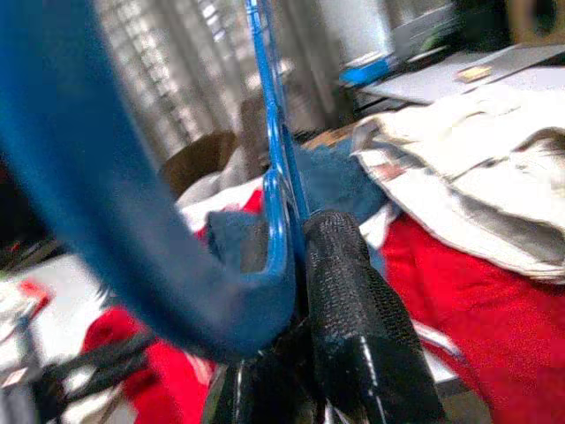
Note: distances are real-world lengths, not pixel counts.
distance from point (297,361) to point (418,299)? 10.4 inches.
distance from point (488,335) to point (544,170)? 6.4 inches.
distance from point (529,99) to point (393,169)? 6.7 inches.
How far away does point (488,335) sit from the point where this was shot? 9.5 inches.
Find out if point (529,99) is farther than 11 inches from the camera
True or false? True.
